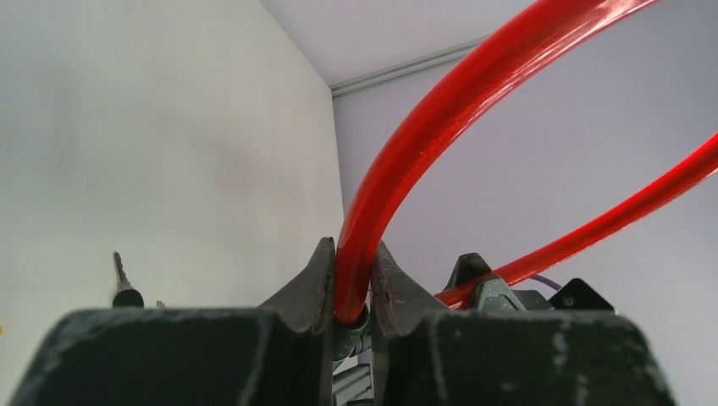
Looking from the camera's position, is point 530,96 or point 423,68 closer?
point 530,96

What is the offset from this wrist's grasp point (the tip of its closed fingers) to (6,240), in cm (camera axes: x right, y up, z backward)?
(-24.6, -0.8, -10.4)

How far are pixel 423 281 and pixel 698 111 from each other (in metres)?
0.664

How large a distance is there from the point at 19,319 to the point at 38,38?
0.741 feet

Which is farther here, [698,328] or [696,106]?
[696,106]

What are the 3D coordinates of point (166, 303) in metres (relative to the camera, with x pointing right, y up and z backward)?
(-0.198, -0.101, -0.366)

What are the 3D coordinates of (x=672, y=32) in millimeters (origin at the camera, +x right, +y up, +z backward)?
(672, 370, -779)

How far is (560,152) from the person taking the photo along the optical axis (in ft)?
2.646

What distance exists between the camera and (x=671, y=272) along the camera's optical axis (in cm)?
69.3

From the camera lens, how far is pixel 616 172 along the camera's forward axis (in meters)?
0.760

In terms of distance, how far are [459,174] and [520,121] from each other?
187 mm

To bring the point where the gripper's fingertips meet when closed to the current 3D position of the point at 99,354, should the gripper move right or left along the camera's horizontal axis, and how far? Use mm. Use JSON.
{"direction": "left", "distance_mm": 21}

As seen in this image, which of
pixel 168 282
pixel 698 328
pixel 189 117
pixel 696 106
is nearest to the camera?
pixel 168 282

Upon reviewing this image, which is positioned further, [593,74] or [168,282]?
[593,74]

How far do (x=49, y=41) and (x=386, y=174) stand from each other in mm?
374

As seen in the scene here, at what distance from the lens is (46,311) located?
0.267m

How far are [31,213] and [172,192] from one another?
13.9 centimetres

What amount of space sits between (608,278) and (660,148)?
29.1 cm

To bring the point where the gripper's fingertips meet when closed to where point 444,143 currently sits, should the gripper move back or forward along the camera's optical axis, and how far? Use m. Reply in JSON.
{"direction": "back", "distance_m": 0.065}

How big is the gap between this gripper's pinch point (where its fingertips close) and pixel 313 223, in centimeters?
59.2

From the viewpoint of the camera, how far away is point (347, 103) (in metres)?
1.023

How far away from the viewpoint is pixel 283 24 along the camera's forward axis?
77.8 centimetres

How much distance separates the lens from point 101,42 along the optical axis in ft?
1.164

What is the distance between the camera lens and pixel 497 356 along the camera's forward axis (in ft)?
0.104

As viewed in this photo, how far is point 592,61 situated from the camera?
32.44 inches

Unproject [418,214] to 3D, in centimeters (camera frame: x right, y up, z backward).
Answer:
(13.9, -2.6, -88.6)

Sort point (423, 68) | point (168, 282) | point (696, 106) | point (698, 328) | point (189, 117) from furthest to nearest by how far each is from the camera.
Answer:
point (423, 68)
point (696, 106)
point (698, 328)
point (189, 117)
point (168, 282)
